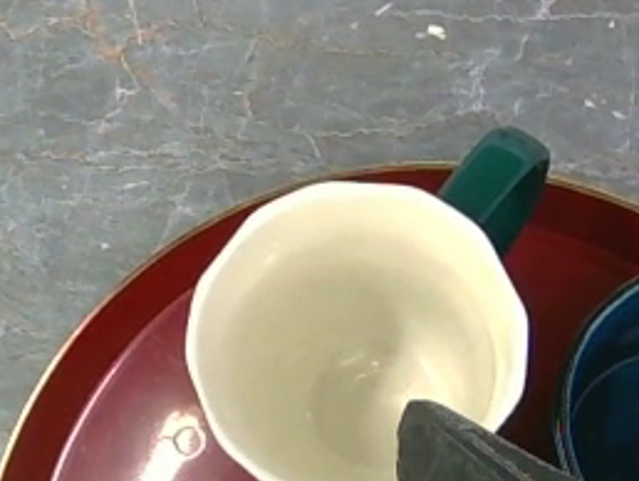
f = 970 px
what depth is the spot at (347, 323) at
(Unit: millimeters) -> 256 millimeters
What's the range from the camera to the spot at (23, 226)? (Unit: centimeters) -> 39.6 centimeters
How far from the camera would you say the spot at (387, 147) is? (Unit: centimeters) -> 38.6 centimeters
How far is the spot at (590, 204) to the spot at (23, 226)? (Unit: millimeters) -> 219 millimeters
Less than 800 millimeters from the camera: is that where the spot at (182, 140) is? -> yes
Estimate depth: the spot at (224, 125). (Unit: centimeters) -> 39.9 centimeters
